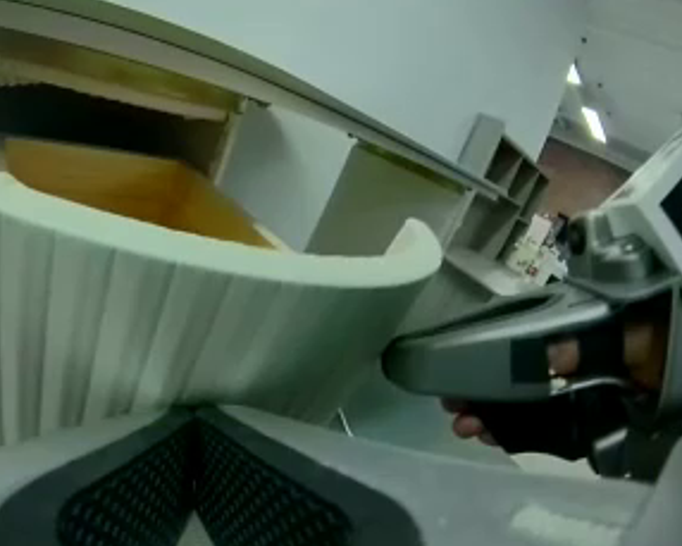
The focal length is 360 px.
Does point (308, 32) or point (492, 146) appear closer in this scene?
point (308, 32)

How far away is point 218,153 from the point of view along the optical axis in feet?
1.185

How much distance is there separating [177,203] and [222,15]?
1.935ft

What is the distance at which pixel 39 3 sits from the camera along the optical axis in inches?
4.21

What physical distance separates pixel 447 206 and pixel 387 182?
0.463 ft

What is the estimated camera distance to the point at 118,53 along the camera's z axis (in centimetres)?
15.6

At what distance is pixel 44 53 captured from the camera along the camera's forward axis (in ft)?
0.584

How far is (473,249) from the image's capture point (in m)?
2.156

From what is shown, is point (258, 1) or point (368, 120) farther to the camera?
point (258, 1)

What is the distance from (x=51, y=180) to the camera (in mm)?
252

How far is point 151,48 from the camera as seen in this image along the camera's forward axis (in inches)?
6.47

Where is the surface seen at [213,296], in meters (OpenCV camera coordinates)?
(-0.038, 0.008, 0.105)

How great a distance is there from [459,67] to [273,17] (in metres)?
0.830

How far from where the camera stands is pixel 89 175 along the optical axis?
279mm

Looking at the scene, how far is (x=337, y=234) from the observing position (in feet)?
2.779

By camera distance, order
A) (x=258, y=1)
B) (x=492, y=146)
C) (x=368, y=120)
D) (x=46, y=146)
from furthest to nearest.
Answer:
(x=492, y=146) → (x=258, y=1) → (x=368, y=120) → (x=46, y=146)

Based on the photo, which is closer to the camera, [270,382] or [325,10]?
[270,382]

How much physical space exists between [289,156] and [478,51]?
3.115 feet

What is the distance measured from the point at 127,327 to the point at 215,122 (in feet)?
1.035

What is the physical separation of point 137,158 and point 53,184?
0.091 metres

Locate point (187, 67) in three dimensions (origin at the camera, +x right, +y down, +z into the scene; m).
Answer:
(-0.089, -0.131, 0.190)

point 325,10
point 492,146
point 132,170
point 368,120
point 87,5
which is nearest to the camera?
point 87,5

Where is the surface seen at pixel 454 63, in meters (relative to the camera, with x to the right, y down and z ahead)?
(0.460, -0.746, 1.257)
